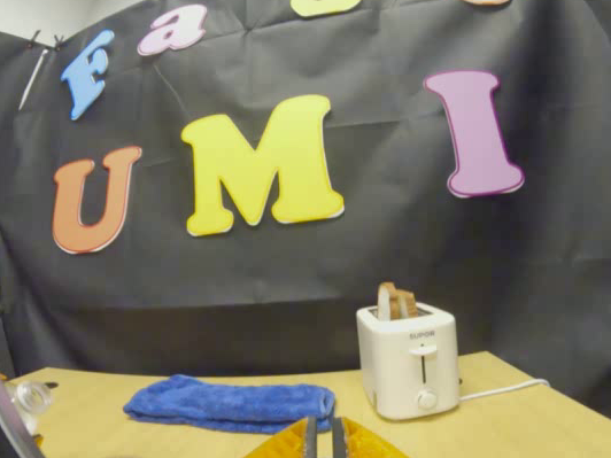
- real distance the folded blue towel seen at x=229, y=402 to the white toaster seen at x=409, y=361: 11.6 inches
- direct distance the point at x=524, y=93–the point at x=278, y=428: 33.1 inches
- depth of the point at x=371, y=304: 27.2 inches
- more distant of the point at x=278, y=428 / the folded blue towel seen at x=229, y=402: the folded blue towel seen at x=229, y=402
- nearest to cam (the point at x=172, y=74|the point at x=563, y=277): the point at x=563, y=277
- measured distance the point at x=286, y=126 to the point at x=563, y=277: 26.9 inches
- the white toaster seen at x=409, y=361 camera range: 17.2 inches
- camera range to the point at x=258, y=336: 28.7 inches
